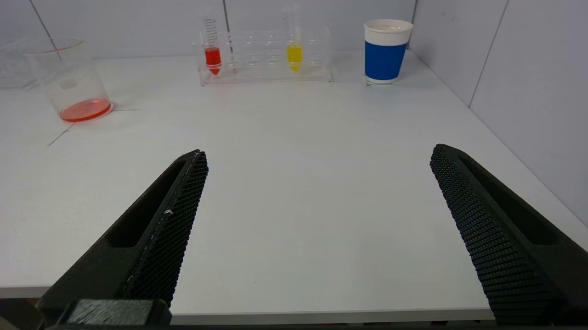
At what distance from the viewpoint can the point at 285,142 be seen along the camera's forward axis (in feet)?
1.27

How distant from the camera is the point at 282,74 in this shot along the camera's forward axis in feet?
1.79

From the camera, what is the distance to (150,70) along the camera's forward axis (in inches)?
24.19

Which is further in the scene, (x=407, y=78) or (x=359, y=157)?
(x=407, y=78)

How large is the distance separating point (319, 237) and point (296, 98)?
0.931 ft

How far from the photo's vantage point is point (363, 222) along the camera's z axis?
0.914ft

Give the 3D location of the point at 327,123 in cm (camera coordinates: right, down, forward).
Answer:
(4.5, -6.5, 42.3)

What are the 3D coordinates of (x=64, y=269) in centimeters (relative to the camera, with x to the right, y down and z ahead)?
(-19.2, 8.4, 24.6)

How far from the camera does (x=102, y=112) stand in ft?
1.52

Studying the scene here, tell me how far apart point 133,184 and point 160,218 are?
0.28m

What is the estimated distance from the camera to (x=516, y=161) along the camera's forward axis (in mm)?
343

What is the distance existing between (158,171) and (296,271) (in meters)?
0.21

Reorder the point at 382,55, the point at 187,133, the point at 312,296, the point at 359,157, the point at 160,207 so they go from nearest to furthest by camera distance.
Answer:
the point at 160,207 → the point at 312,296 → the point at 359,157 → the point at 187,133 → the point at 382,55

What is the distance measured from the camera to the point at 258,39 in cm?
65.9

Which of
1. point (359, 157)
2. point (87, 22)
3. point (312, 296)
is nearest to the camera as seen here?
point (312, 296)

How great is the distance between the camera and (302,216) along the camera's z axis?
28.6 centimetres

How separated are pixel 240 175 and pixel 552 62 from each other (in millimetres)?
339

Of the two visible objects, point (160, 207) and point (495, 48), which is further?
point (495, 48)

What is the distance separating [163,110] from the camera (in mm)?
469

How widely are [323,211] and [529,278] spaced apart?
221 mm

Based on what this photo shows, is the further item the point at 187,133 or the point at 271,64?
the point at 271,64

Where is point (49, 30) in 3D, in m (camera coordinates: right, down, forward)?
(-0.538, -0.304, 0.648)

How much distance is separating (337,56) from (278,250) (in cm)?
50.8
